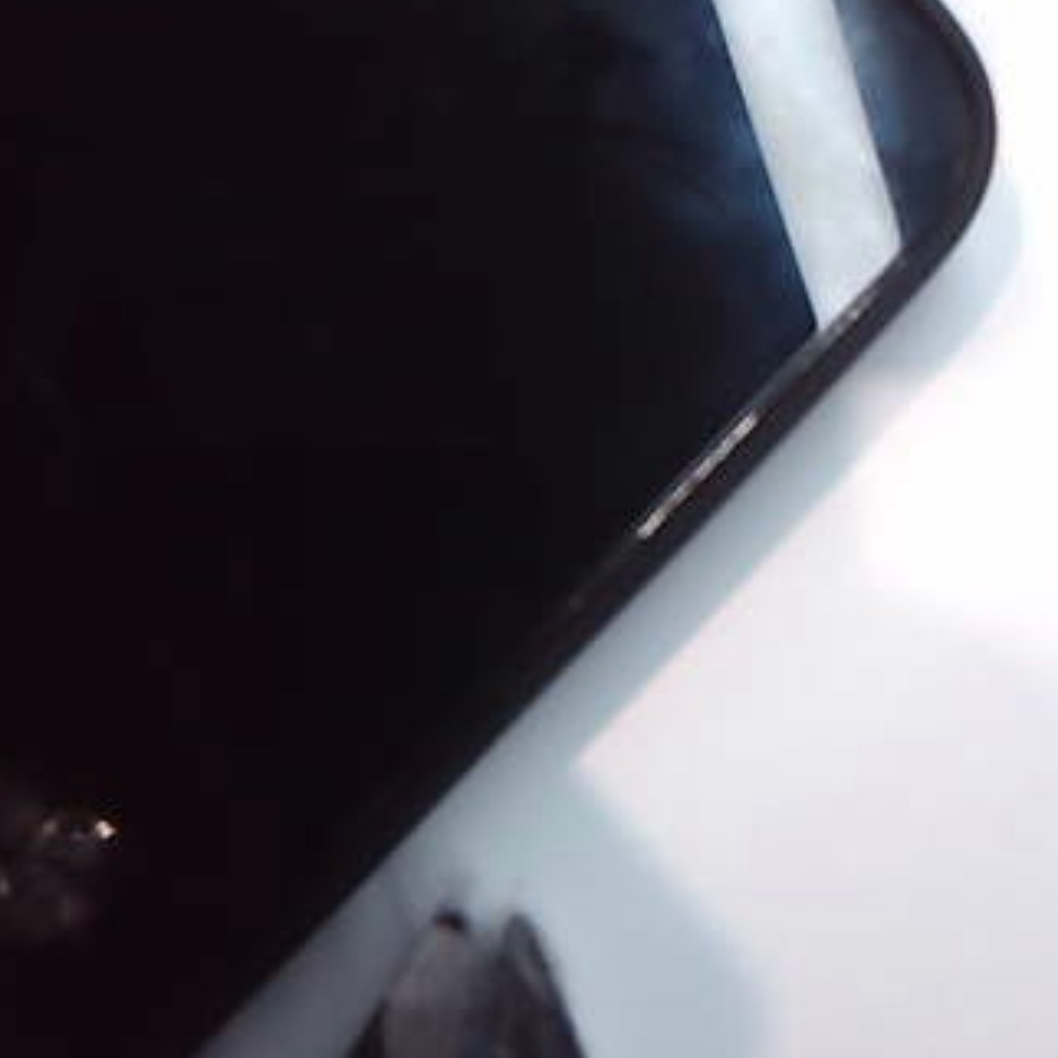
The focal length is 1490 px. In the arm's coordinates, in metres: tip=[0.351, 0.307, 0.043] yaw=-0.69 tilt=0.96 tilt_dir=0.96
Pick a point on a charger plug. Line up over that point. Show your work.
Charger plug: at (435, 1010)
Going straight down, the gripper lands at: (507, 934)
Offset right in the picture ~ 0.000 m
Offset up in the picture ~ -0.004 m
Picture right, in the arm's axes = (cos(yaw), sin(yaw)) = (cos(-0.69), sin(-0.69)) = (0.771, -0.637)
Picture up, in the arm's axes = (-sin(yaw), cos(yaw)) = (0.637, 0.771)
Move = offset right * picture right + offset up * picture up = 0.000 * (0.771, -0.637) + (-0.004) * (0.637, 0.771) = (-0.003, -0.003) m
Target = tip + move = (0.351, 0.307) + (-0.003, -0.003) = (0.348, 0.304) m
Distance to move = sqrt((-0.003)**2 + (-0.003)**2) = 0.004 m
Lined up already (within 0.02 m)? 0.004 < 0.02, so yes
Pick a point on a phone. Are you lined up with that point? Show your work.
Phone: at (133, 284)
Going straight down, the gripper lands at: (507, 934)
Offset right in the picture ~ -0.032 m
Offset up in the picture ~ 0.049 m
Picture right, in the arm's axes = (cos(yaw), sin(yaw)) = (cos(-0.69), sin(-0.69)) = (0.771, -0.637)
Picture up, in the arm's axes = (-sin(yaw), cos(yaw)) = (0.637, 0.771)
Move = offset right * picture right + offset up * picture up = -0.032 * (0.771, -0.637) + 0.049 * (0.637, 0.771) = (0.007, 0.058) m
Target = tip + move = (0.351, 0.307) + (0.007, 0.058) = (0.358, 0.365) m
Distance to move = sqrt(0.007**2 + 0.058**2) = 0.058 m
Lined up (within 0.02 m)? 0.058 >= 0.02, so no
